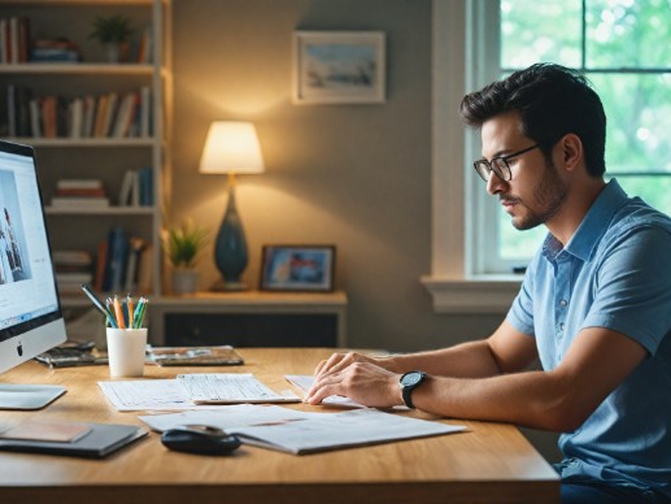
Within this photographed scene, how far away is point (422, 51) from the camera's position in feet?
13.3

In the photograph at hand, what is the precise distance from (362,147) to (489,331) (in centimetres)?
85

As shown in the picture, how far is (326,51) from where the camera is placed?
159 inches

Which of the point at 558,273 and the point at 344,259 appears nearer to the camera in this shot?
the point at 558,273

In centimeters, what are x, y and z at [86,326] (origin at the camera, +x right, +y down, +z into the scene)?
(-84, 25, 359)

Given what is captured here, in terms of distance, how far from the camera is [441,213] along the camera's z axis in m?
4.05

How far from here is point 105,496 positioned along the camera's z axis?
119 centimetres

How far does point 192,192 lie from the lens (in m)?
4.07

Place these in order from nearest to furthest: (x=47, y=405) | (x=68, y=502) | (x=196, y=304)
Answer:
(x=68, y=502) → (x=47, y=405) → (x=196, y=304)

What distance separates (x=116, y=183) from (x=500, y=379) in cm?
272

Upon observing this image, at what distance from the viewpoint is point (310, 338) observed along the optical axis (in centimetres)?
370

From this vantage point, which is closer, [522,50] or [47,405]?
[47,405]

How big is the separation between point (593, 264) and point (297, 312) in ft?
6.54

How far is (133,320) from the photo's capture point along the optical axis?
203 centimetres

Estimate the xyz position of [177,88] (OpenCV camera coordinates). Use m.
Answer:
(-0.60, -0.62, 4.04)

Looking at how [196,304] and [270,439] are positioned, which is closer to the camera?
[270,439]

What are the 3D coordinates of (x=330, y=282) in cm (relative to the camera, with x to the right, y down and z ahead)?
(-2, 11, 394)

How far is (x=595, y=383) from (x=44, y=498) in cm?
81

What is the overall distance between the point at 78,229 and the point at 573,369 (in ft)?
9.36

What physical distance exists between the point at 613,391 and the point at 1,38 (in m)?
2.84

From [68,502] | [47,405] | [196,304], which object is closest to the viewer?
[68,502]

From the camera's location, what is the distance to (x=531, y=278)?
83.4 inches

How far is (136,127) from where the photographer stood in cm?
387
